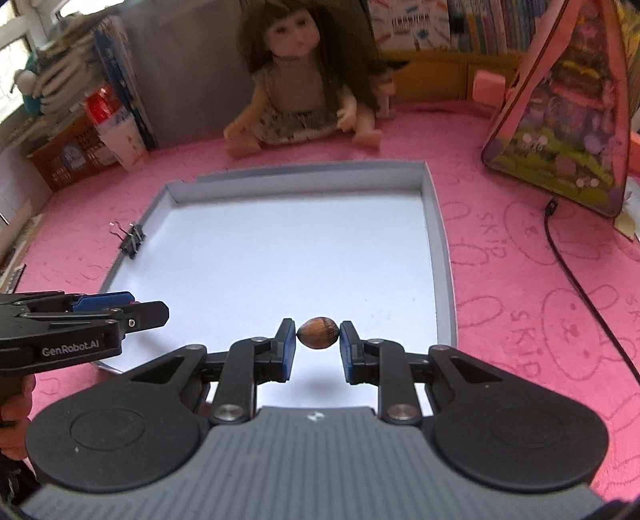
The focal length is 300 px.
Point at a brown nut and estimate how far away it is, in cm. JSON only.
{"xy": [319, 333], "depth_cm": 14.3}
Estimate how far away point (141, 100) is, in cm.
43.3
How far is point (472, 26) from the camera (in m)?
0.298
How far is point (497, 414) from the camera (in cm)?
4.9
